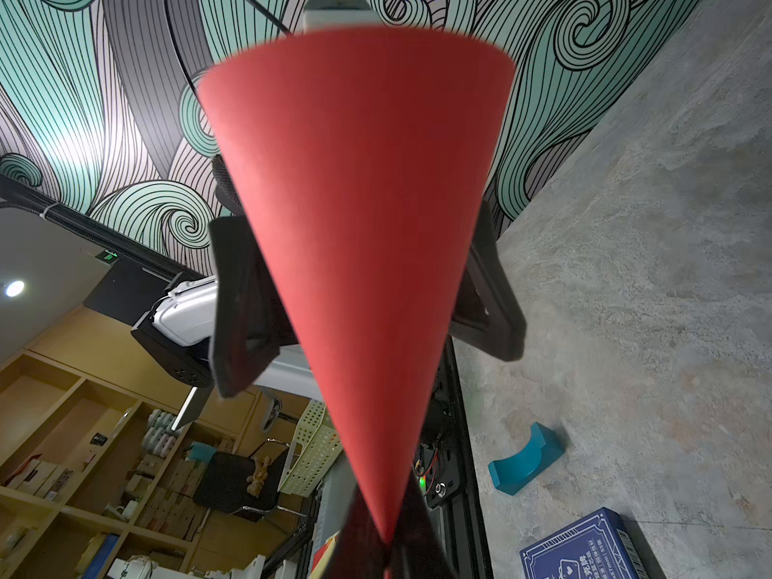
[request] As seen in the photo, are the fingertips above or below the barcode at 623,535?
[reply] In the photo, the fingertips are above the barcode at 623,535.
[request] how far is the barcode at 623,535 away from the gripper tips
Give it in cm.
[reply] About 25.6 centimetres from the barcode at 623,535.
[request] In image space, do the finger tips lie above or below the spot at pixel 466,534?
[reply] The finger tips appear above the spot at pixel 466,534 in the photo.
